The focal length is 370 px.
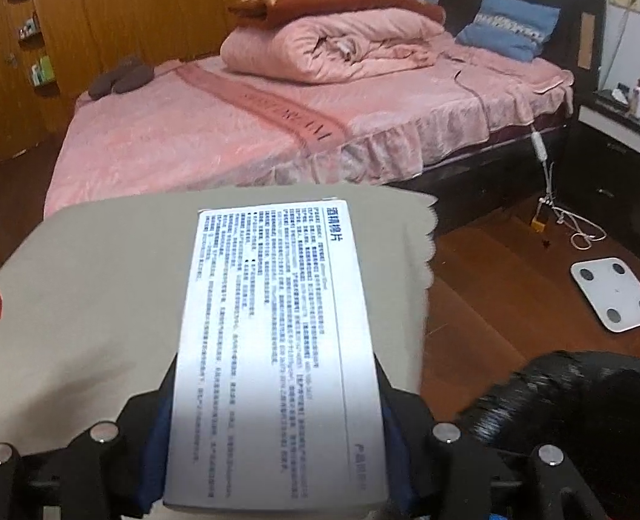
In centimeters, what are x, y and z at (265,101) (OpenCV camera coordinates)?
(-14.7, -45.4, 98.7)

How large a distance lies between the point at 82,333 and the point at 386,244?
331mm

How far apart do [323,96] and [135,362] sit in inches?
35.56

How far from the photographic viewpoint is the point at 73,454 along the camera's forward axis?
0.057 metres

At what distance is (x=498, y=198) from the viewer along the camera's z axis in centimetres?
123.6

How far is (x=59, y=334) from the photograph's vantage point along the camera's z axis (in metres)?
0.313

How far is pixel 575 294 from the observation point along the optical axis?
94.7cm

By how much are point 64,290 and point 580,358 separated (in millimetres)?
519

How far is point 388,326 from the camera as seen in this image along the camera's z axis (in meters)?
0.311

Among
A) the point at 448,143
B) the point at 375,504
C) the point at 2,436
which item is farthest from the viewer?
the point at 448,143

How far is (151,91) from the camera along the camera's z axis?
137.5 cm

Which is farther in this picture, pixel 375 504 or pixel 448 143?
pixel 448 143

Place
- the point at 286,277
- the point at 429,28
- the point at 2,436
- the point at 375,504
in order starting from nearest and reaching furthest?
the point at 375,504 < the point at 286,277 < the point at 2,436 < the point at 429,28

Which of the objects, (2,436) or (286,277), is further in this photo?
(2,436)

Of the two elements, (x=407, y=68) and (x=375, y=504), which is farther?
(x=407, y=68)

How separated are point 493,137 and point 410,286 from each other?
97.6cm

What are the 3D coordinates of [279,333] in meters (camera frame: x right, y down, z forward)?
(-0.011, 0.020, 0.100)

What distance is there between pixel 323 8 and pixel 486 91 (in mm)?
576

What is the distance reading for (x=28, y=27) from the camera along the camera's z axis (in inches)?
75.33

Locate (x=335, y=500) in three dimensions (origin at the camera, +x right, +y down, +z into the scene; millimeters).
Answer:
(5, 55, 72)

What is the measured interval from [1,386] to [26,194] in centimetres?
242.8

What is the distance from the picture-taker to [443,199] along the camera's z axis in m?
1.084

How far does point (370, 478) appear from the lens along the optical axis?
0.076 m
